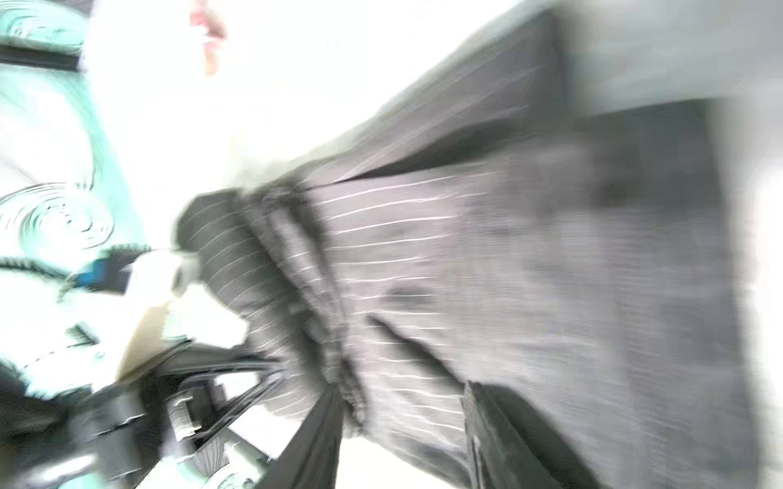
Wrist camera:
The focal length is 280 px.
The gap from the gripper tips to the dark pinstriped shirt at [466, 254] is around 8.8 centimetres.
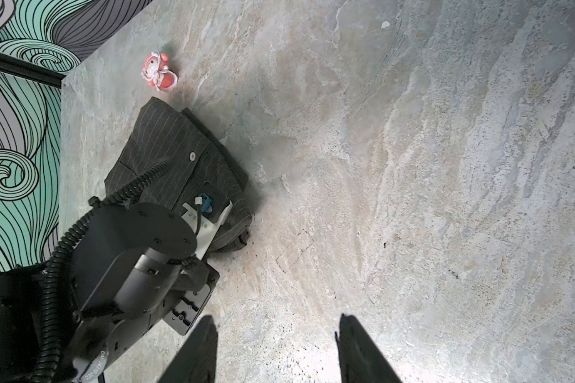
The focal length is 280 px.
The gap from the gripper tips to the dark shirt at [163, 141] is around 35.4 centimetres.
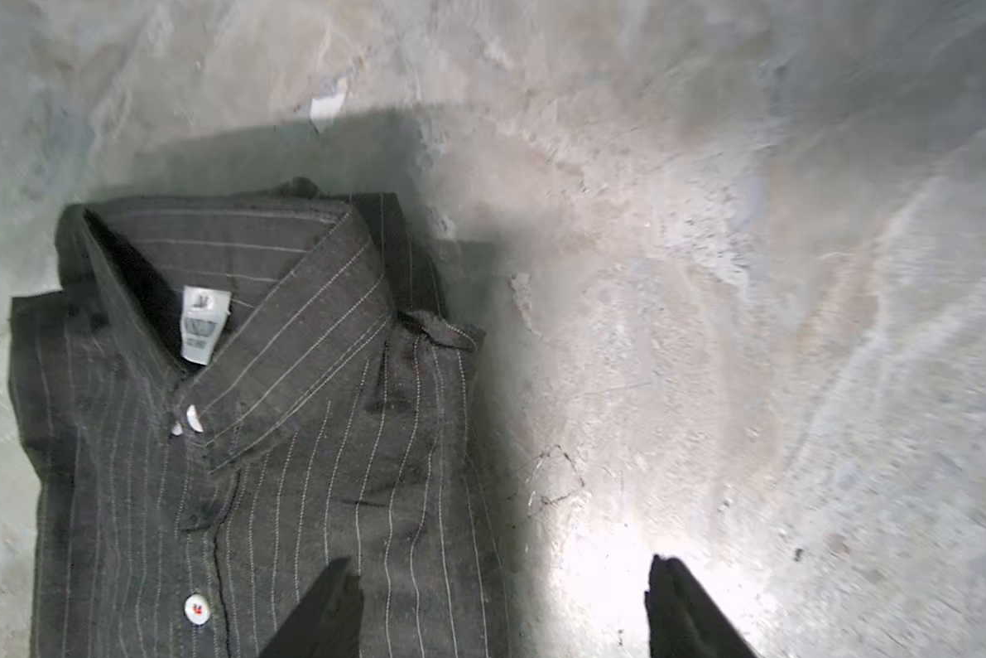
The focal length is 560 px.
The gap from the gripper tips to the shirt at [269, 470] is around 14.8 centimetres.
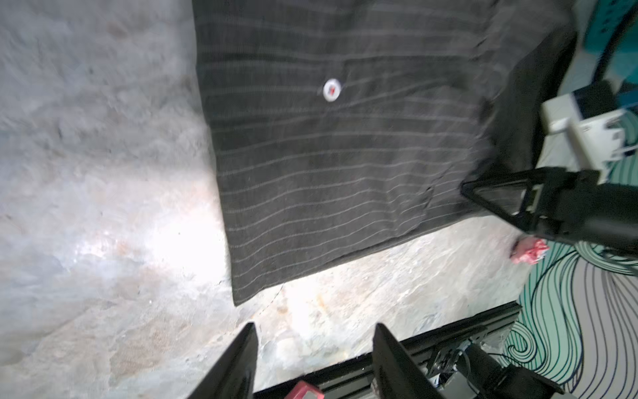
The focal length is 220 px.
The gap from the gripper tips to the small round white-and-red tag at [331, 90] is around 13.0 centimetres.
